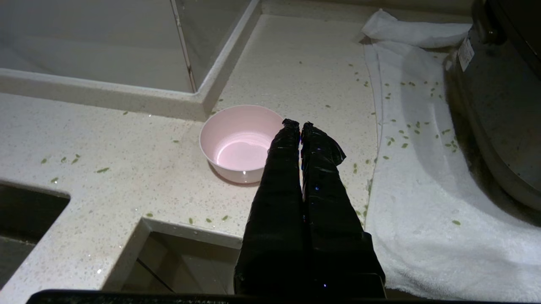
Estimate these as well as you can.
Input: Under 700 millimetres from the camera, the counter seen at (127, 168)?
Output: yes
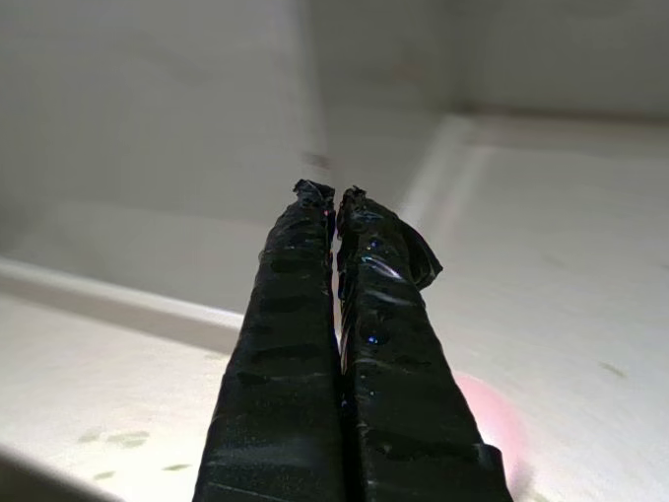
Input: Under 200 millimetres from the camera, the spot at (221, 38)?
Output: no
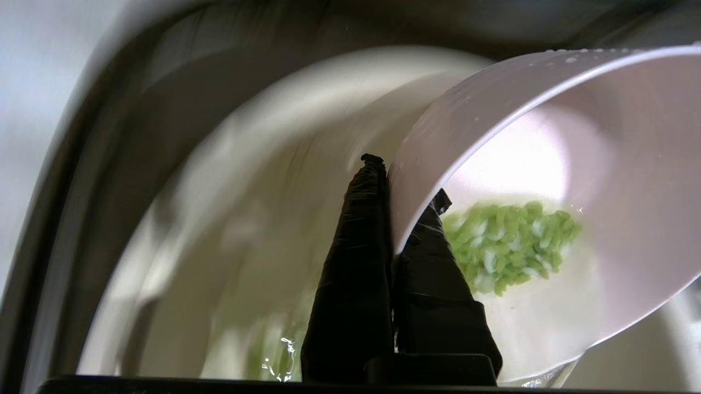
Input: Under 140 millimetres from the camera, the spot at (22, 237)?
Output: no
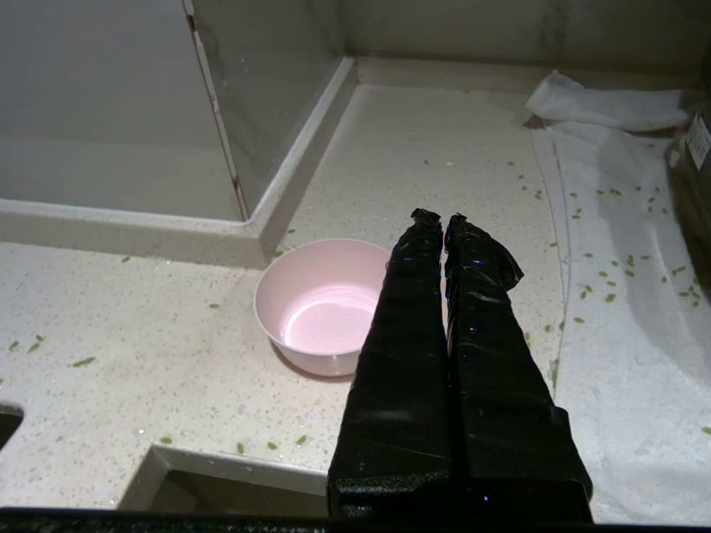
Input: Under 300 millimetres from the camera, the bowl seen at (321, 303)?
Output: no
